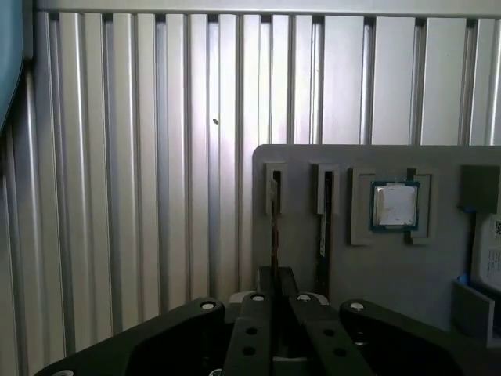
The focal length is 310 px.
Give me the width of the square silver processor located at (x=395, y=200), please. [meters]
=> I'd estimate 0.032 m.
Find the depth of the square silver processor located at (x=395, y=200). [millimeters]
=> 225 mm, roughly.
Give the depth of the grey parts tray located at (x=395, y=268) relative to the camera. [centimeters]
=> Roughly 24.1 cm.
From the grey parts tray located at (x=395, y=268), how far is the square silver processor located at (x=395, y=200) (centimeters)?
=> Around 5.7 cm, point to point.
